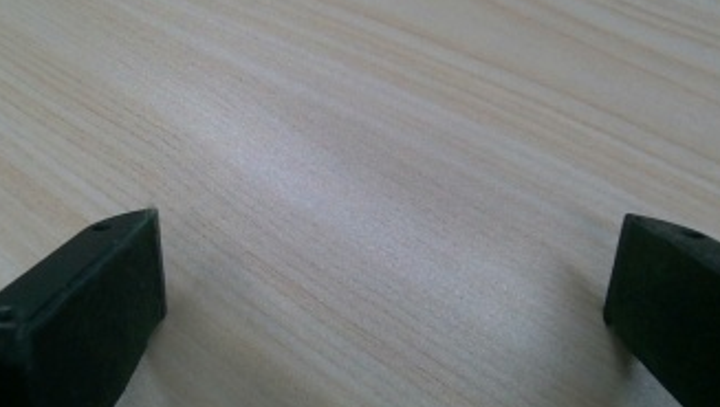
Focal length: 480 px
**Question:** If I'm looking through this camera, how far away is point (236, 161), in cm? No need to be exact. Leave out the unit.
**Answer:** 11

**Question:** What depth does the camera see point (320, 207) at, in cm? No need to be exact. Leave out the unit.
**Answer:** 11

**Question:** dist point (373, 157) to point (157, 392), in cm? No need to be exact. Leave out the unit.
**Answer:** 7

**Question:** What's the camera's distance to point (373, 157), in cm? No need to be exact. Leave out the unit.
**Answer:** 12

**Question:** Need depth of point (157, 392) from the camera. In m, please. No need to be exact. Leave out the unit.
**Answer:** 0.09

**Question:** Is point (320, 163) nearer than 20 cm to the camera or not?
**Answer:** yes

